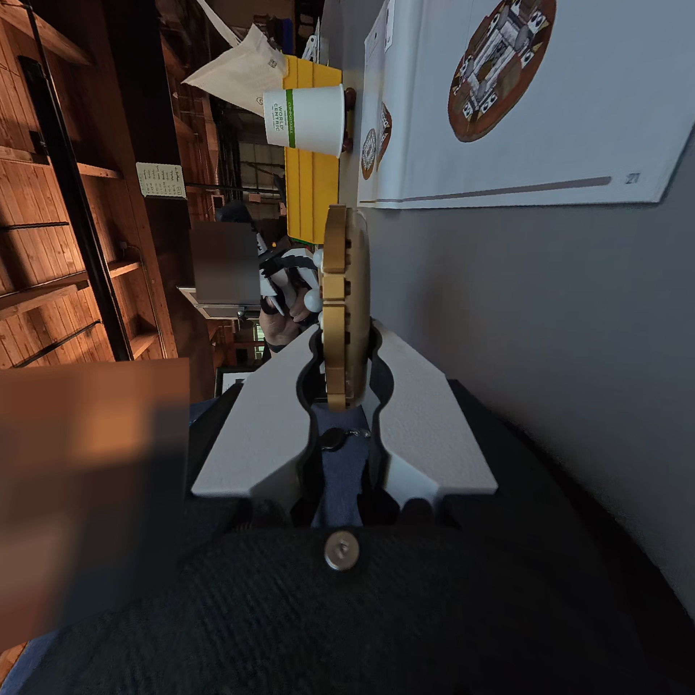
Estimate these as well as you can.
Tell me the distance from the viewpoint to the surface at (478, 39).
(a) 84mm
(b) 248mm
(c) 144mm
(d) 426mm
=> c
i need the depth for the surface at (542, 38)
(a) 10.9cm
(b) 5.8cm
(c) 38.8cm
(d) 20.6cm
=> a
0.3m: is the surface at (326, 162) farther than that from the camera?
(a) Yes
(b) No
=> a
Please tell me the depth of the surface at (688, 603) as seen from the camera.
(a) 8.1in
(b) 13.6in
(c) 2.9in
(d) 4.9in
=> c
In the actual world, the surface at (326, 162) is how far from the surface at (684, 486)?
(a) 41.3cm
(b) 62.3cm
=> b
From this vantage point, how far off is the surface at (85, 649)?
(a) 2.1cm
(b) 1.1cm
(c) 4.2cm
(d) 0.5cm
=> c
